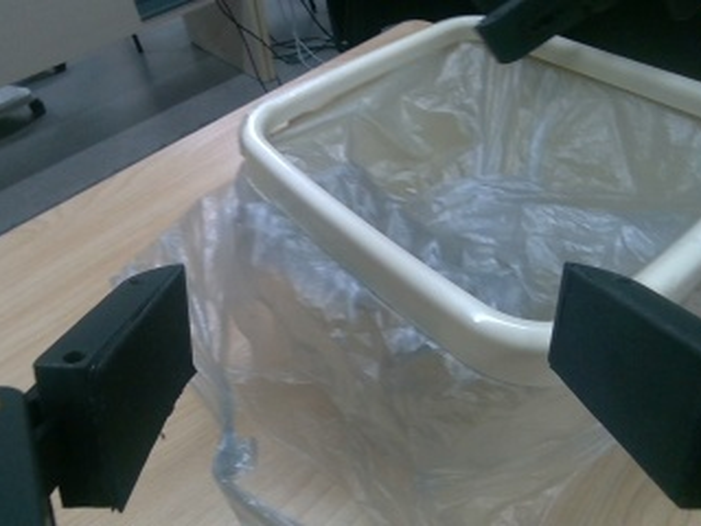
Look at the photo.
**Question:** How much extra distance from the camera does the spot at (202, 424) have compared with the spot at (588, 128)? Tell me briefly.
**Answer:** By about 4.9 centimetres.

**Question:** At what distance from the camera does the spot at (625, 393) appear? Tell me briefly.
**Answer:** 7.9 centimetres from the camera.

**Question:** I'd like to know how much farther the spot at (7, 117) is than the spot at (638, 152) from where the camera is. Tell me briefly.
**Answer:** About 145.8 centimetres.

